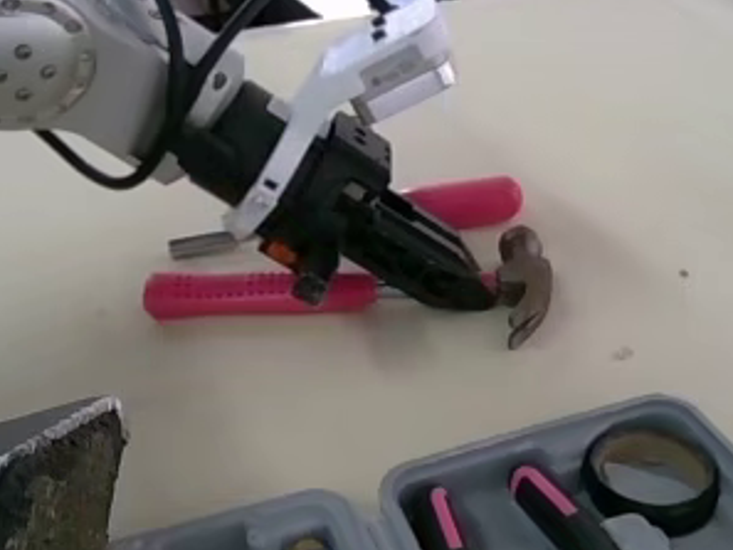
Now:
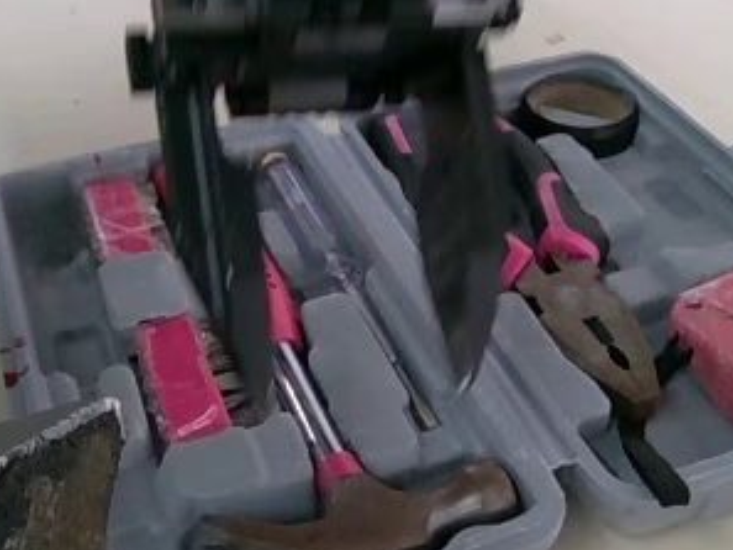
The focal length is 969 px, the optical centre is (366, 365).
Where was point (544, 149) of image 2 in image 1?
[613, 537]
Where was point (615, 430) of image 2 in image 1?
out of view
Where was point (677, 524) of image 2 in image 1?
out of view
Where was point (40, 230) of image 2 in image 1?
out of view
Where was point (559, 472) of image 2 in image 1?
out of view
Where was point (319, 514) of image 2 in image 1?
out of view
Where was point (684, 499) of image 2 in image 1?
out of view
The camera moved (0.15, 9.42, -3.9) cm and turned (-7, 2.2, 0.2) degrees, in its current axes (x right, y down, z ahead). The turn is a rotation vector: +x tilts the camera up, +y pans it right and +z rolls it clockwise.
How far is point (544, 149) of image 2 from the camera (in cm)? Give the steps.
In image 1: (613, 537)
Lens distortion: small
Corrected for the turn = (613, 537) rotated by (7, -2.2, -0.2) degrees = (571, 415)
Disparity in y = 415 - 149 = 266 px
Pixels from centre = 415 - 365 = 50 px
Depth = (focal length · move down - pixels from centre · move ahead) / disparity = (969 · 9.42 - 50 · (-3.9)) / 266 = (9127.98 - (-195)) / 266 = 9322.98 / 266 = 35.0 cm
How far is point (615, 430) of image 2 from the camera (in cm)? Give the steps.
In image 1: out of view, so can't triangulate
Estimated depth ≈ 26.2 cm
